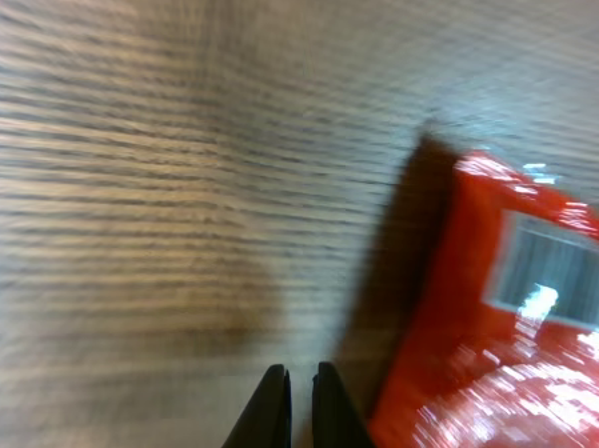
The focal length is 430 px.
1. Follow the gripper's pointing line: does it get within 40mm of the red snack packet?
no
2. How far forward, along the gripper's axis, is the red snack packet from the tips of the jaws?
6mm
